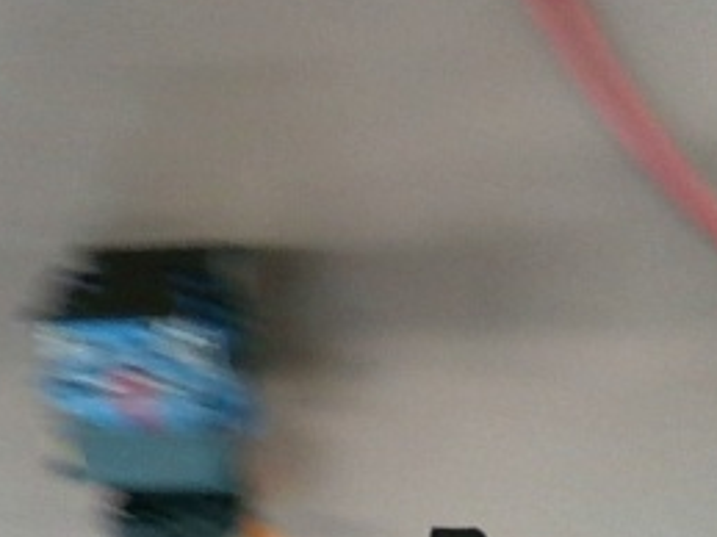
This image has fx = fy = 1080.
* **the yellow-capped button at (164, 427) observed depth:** 8.1 inches.
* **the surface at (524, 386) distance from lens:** 8.9 inches.
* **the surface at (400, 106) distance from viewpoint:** 7.7 inches.
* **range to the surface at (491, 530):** 9.8 inches.
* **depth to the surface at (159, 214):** 8.4 inches.
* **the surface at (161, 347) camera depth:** 7.7 inches.
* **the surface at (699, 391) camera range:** 8.7 inches.
